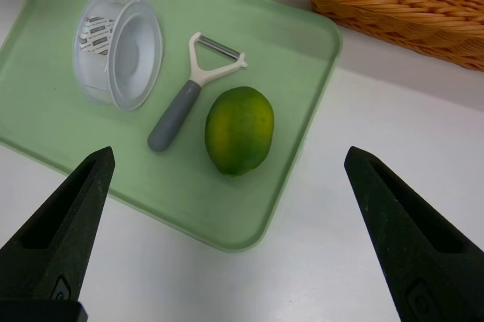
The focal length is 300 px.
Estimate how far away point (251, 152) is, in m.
0.263
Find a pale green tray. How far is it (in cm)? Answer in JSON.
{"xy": [32, 112], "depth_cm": 36.6}
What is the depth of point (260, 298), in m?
0.294
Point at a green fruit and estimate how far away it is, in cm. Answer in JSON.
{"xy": [240, 119], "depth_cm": 26.0}
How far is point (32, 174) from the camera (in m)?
0.353
